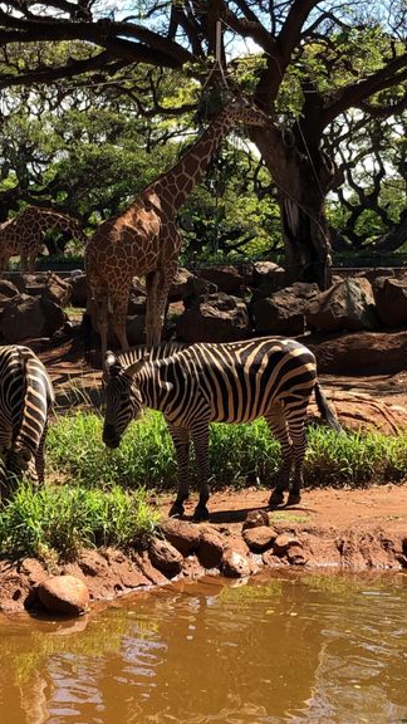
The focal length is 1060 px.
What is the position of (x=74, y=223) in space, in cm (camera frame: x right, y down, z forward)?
(-272, -293, 2227)

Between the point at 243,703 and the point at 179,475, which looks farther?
the point at 179,475

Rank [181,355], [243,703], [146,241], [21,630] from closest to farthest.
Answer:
[243,703]
[21,630]
[181,355]
[146,241]

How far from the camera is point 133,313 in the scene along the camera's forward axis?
58.4ft

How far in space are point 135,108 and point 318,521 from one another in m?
25.1

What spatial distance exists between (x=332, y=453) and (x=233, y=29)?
1029 centimetres

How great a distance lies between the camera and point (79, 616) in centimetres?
682

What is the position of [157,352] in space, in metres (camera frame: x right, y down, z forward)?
(-0.41, -0.08, 9.35)

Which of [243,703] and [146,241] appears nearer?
[243,703]

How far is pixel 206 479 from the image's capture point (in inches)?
362

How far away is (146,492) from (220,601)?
2.80 meters

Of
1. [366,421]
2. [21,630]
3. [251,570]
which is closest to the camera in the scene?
[21,630]

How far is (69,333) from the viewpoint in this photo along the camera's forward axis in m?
18.5

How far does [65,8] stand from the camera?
17978 millimetres

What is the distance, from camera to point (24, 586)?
7.03 metres

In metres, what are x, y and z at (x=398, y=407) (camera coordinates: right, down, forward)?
(2.27, 0.53, 12.35)

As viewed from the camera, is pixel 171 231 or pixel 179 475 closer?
pixel 179 475

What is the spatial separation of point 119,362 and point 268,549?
205 cm

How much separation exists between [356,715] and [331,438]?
5.47 metres

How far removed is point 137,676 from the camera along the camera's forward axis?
5.69 m

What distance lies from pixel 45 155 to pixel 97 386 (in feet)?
86.1

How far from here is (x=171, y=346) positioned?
9.51m

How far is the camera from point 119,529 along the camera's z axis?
7769 millimetres
